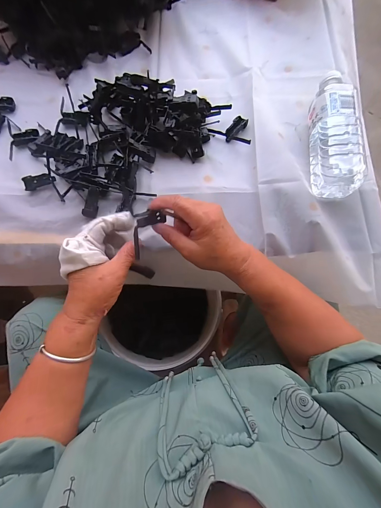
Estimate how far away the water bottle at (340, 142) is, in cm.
35.1
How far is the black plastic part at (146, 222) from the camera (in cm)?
26.2
